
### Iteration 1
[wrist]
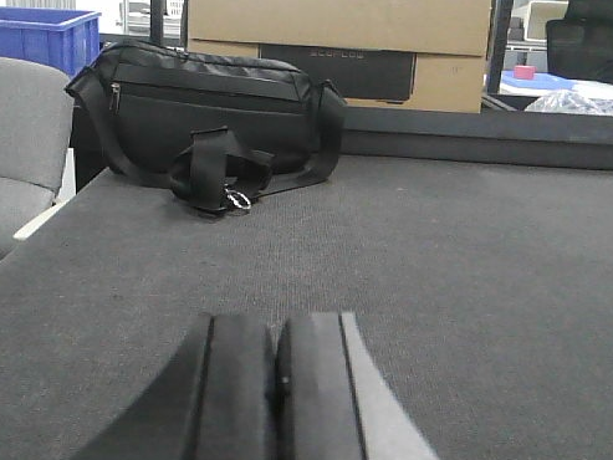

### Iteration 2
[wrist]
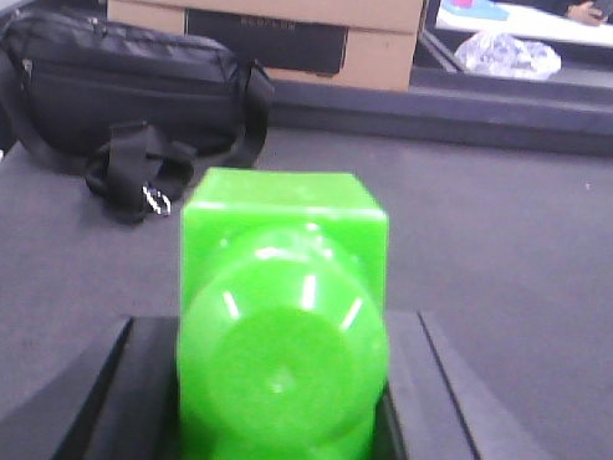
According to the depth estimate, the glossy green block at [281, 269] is 8.0 cm from the camera.
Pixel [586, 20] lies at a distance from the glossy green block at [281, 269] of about 256.7 cm.
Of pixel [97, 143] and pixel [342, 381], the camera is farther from pixel [97, 143].
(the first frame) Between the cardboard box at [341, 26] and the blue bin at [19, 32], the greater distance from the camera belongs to the blue bin.
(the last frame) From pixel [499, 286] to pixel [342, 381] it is 59.6 cm.
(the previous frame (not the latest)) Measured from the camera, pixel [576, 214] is 74.3 cm away.
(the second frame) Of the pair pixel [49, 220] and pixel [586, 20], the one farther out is pixel [586, 20].
